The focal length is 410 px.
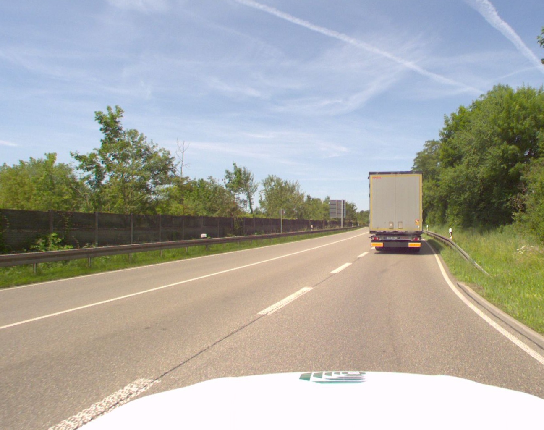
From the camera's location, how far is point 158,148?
24362 millimetres

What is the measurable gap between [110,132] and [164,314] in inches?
911

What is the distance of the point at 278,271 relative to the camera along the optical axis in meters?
13.2

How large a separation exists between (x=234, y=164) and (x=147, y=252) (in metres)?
30.5

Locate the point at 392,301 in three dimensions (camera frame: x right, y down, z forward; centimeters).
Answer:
(239, 166, 768)

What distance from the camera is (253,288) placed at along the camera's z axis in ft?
32.2

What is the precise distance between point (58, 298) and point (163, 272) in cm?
456

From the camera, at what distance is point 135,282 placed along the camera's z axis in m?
11.7

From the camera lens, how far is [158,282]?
37.8ft

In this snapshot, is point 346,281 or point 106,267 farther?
point 106,267

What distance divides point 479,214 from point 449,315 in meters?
33.6

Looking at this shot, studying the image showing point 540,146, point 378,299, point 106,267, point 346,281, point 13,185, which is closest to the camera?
point 378,299

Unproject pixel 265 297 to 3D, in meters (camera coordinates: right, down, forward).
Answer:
(-0.09, 1.68, 8.41)

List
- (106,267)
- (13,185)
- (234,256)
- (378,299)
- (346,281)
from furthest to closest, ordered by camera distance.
(13,185), (234,256), (106,267), (346,281), (378,299)

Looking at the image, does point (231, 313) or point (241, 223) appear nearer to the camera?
point (231, 313)

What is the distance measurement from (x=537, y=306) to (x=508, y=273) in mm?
3977

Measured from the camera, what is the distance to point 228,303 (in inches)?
313

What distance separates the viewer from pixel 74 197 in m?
25.1

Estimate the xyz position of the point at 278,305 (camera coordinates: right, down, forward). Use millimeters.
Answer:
(160, 1645, 7588)

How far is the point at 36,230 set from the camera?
14.4 metres

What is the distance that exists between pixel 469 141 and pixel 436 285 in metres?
24.7

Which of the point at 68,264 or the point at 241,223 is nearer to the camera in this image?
the point at 68,264

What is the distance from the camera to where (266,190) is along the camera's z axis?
4668 centimetres
